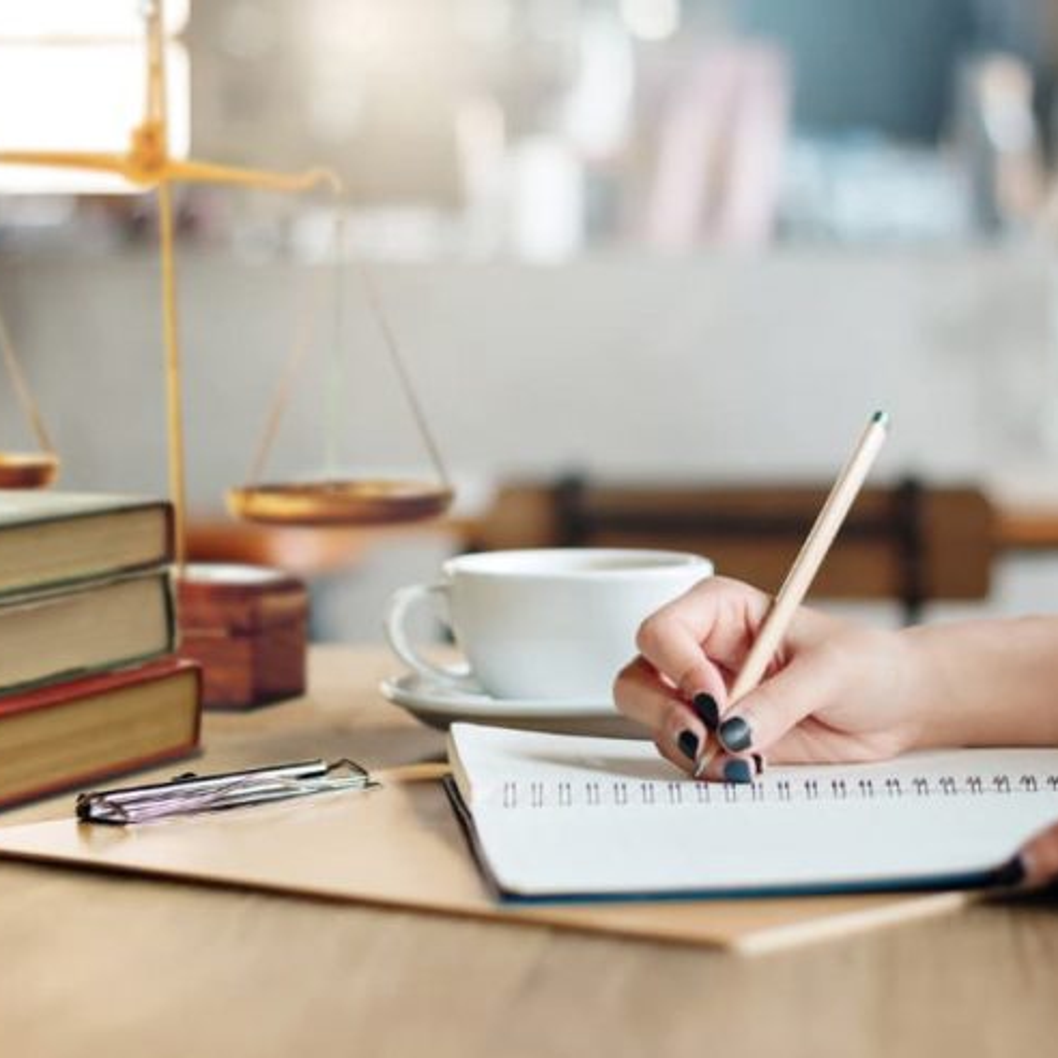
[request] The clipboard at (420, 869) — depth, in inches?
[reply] 34.5 inches.
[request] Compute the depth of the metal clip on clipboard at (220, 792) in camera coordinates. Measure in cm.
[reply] 95.4 centimeters.
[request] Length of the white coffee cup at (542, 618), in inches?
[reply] 4.7 inches.
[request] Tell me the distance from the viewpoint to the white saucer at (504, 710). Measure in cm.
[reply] 106.8 centimeters.
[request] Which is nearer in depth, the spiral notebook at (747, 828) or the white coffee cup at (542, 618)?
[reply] The spiral notebook.
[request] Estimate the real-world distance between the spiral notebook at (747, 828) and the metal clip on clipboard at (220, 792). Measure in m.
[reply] 0.182 meters.
